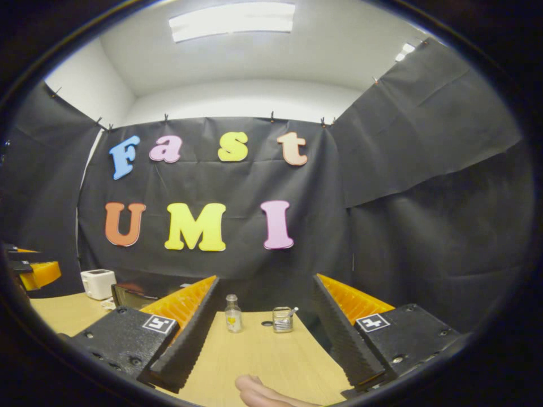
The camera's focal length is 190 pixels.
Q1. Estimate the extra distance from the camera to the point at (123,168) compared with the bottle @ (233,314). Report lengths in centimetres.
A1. 37.7

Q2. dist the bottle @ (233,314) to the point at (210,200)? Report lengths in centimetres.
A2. 73.1

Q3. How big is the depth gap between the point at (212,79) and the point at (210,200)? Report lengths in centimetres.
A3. 55.8

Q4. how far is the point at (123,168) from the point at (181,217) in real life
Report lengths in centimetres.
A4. 61.4

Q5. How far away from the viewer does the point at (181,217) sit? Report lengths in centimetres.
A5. 97.0

